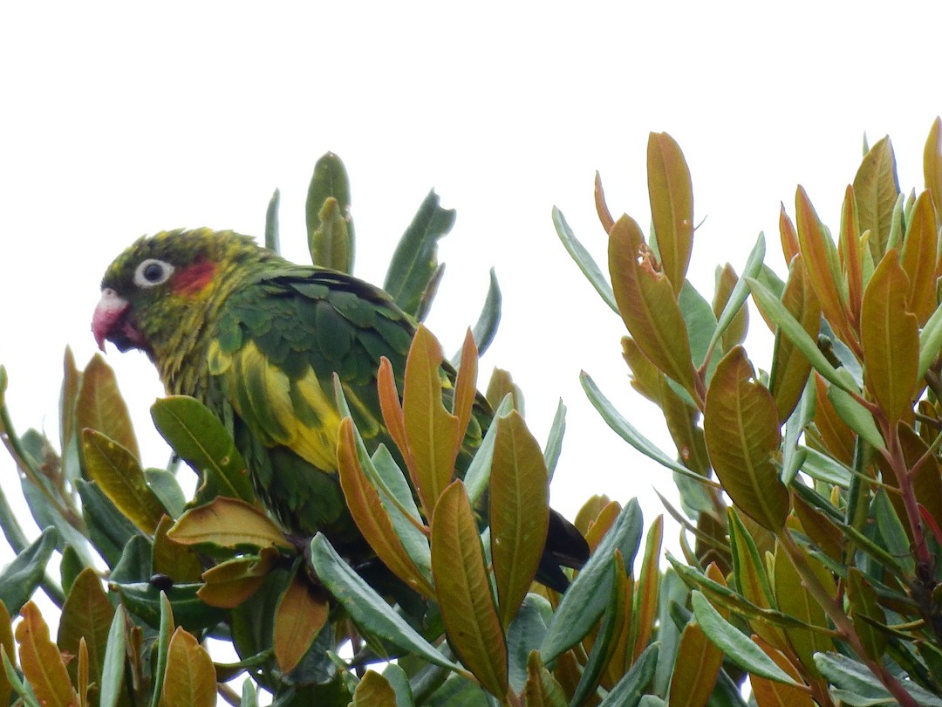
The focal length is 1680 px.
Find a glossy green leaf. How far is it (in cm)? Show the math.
Pixel: (517, 513)
Opposite edges: (507, 627), (519, 415)
Apparent span = sqrt((519 - 507)**2 + (627 - 415)**2) = 212 px
Real span ~ 6.8 cm
Distance = focal length * real span / apparent span = 1680 * 6.8 / 212 = 53.9 cm
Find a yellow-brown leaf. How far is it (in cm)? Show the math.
Pixel: (427, 419)
Opposite edges: (420, 325), (427, 515)
Apparent span = sqrt((427 - 420)**2 + (515 - 325)**2) = 190 px
Real span ~ 6.1 cm
Distance = focal length * real span / apparent span = 1680 * 6.1 / 190 = 53.9 cm
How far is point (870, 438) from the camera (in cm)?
52.1
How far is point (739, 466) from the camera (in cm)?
52.1
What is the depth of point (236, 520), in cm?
63.6
